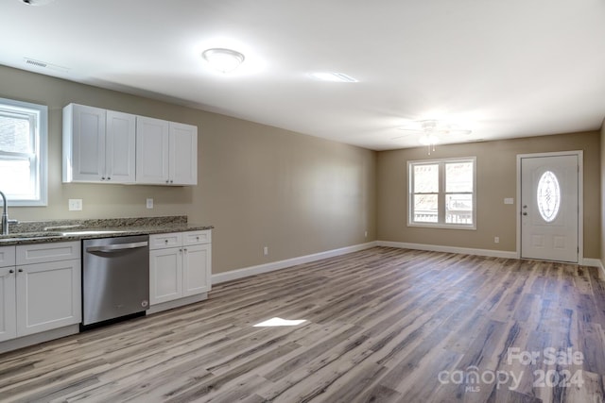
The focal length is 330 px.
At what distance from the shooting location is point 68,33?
2.58 meters

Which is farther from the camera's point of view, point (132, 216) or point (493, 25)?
point (132, 216)

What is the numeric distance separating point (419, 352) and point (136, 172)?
339 cm

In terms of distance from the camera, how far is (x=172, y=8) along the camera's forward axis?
2.25 meters

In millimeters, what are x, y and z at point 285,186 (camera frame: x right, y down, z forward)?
(-315, -273, 5977)

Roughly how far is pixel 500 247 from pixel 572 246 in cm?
118

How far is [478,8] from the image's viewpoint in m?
2.23

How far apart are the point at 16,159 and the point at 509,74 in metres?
4.96

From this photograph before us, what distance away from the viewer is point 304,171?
6.40 meters

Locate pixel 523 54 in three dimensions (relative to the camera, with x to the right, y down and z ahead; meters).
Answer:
(1.93, -1.29, 2.90)

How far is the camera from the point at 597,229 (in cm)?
593

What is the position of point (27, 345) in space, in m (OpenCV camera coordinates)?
(-2.31, 1.22, 2.79)

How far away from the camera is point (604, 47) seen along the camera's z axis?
278cm

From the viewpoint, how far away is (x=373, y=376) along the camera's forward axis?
91.5 inches

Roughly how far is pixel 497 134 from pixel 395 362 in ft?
18.2

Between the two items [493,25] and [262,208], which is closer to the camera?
[493,25]

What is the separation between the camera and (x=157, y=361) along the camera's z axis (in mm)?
2527

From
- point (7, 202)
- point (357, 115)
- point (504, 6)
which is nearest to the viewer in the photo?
point (504, 6)

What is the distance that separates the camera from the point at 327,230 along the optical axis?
695cm

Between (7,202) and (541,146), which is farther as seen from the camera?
(541,146)

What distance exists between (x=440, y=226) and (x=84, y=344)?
708 centimetres

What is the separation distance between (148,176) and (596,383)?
4372 mm

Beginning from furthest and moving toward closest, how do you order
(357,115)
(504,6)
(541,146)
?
1. (541,146)
2. (357,115)
3. (504,6)
